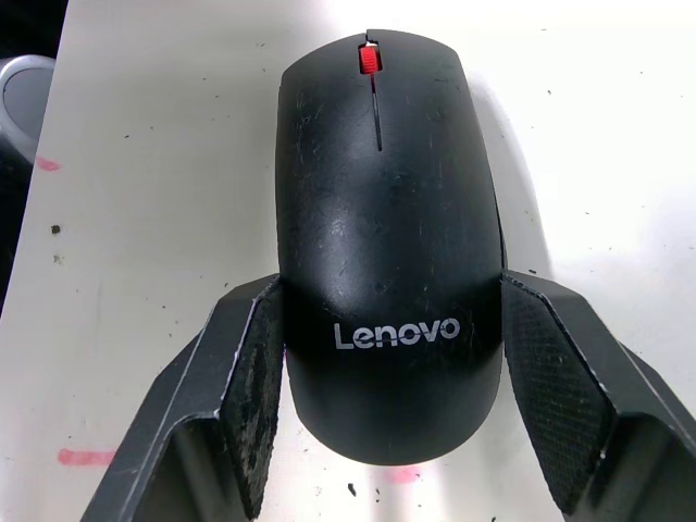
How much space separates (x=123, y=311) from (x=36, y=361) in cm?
3.0

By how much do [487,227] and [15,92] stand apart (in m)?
0.324

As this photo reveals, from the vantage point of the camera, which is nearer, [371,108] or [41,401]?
[371,108]

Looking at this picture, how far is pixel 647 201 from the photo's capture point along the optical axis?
0.424 ft

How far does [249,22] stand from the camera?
15.5cm

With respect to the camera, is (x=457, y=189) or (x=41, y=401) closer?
(x=457, y=189)

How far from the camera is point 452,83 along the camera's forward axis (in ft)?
0.366

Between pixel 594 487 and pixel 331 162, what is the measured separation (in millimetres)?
77

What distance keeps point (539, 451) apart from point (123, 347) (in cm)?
11.6

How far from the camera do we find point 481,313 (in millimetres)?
89

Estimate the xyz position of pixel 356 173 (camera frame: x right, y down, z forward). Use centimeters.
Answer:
(0.2, -1.9, 9.5)

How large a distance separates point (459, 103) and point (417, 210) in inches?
1.51

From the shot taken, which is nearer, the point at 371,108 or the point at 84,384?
the point at 371,108

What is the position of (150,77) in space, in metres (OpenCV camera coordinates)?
(-0.070, -0.064, 0.152)

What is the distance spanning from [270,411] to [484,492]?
7.1 centimetres

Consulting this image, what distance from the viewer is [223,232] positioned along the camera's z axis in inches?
5.34

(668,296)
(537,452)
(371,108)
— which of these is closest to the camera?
(537,452)

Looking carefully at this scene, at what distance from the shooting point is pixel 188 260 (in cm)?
13.4

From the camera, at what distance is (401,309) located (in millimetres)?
84

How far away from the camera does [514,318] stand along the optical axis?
0.086 m

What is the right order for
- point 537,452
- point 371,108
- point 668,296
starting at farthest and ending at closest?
point 668,296 → point 371,108 → point 537,452

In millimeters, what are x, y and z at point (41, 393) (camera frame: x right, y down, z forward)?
(-92, 41, 128)

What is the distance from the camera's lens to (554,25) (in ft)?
0.481
